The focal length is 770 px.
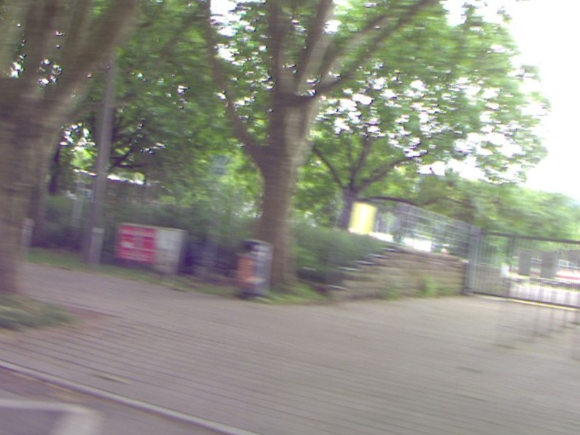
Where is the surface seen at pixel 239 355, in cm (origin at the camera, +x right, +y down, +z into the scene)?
(-59, 154, 884)

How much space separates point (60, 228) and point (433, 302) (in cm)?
1011

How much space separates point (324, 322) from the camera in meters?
12.4

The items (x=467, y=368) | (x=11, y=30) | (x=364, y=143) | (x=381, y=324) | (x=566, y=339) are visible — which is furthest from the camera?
(x=364, y=143)

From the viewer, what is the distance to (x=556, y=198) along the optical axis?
28.5 m

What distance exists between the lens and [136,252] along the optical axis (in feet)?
59.1

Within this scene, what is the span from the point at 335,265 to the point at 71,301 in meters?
6.65

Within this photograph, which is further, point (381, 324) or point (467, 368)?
point (381, 324)

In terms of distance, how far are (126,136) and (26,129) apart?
27.4 metres

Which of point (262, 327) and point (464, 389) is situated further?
point (262, 327)

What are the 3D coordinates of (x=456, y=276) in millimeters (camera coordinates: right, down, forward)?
(5296, 1820, 24657)

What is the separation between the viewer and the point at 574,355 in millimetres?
12301

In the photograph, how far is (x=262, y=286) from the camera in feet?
46.7

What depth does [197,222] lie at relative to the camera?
58.4 feet

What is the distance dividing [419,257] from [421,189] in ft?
34.7

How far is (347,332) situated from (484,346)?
2137 mm

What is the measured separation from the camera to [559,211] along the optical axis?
27.9m

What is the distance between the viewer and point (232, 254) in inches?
683

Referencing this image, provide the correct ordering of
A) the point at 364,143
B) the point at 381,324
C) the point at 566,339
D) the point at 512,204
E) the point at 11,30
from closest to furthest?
the point at 11,30 → the point at 381,324 → the point at 566,339 → the point at 512,204 → the point at 364,143

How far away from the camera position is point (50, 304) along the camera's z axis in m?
9.78

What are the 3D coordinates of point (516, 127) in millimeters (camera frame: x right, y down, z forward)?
(8061, -3058, 27932)

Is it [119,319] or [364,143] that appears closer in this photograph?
[119,319]

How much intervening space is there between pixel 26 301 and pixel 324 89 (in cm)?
809
